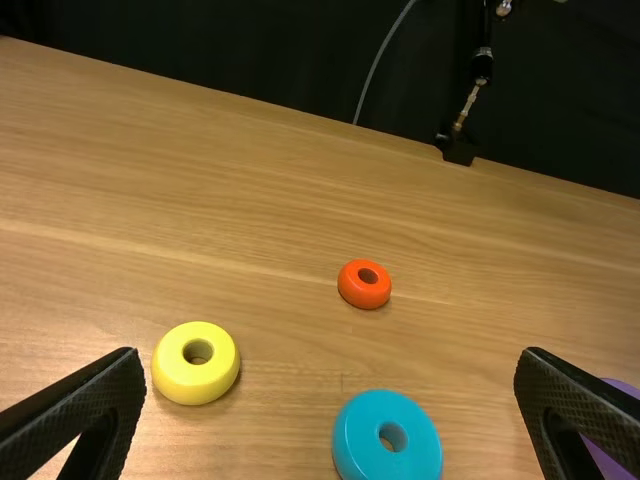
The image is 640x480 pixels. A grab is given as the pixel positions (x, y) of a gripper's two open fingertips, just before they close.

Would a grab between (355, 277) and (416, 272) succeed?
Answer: No

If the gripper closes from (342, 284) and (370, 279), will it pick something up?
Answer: No

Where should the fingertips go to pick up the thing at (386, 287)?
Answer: [[326, 272], [398, 307]]

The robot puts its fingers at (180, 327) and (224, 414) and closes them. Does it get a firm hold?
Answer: Yes

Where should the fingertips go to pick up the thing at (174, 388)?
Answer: [[132, 369], [255, 372]]

